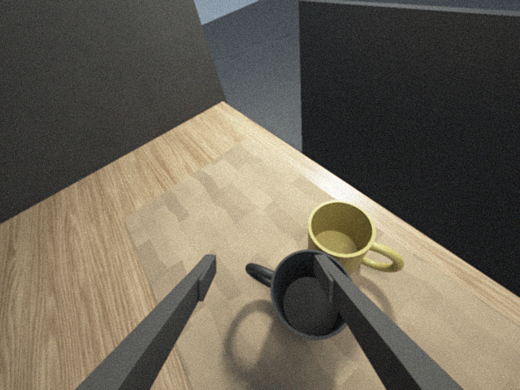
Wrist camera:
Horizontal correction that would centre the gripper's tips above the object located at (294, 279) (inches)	1.4
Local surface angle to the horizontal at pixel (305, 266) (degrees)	88
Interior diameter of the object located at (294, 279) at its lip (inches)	2.8
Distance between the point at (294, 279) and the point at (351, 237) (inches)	3.9
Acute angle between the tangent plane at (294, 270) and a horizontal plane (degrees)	88
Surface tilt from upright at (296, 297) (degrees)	90
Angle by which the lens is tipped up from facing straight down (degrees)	38
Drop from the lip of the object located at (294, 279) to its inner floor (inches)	3.4
